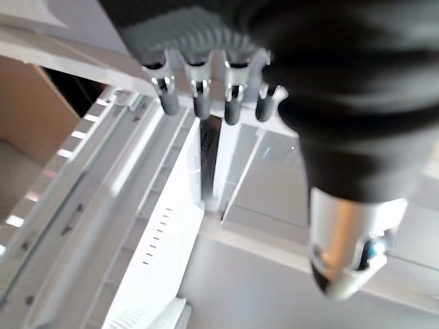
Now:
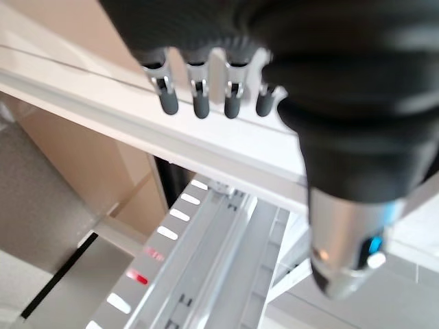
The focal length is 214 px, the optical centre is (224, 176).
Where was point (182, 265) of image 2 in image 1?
[73, 179]
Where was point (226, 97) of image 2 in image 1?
on the gripper
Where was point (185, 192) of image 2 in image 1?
[87, 111]
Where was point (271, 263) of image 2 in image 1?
[169, 165]
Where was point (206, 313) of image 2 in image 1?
[99, 217]
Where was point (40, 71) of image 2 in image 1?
out of view
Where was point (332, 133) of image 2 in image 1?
on the gripper
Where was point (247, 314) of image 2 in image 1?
[141, 212]
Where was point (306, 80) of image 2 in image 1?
on the gripper
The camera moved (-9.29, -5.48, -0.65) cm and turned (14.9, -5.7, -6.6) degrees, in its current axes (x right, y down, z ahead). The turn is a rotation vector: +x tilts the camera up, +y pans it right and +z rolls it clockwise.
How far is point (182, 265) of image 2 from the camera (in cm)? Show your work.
Same point in image 1: (73, 179)
Lens distortion: small
With the camera's turn undone = (73, 179) rotated by (-14.9, 5.7, 6.6) degrees = (97, 218)
Shift in x = 97 - 182 = -85 px
Pixels from centre = 97 - 224 = -127 px
Depth = (focal length * move right - pixels from centre * move ahead) / shift = (214 * (-9.29) - (-127) * (-0.65)) / (-85) = (-1988.06 - 82.55) / (-85) = -2070.61 / (-85) = 24.4 cm
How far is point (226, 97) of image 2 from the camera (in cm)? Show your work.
Same point in image 1: it moves with the camera, so can't triangulate
Estimated depth ≈ 15.6 cm
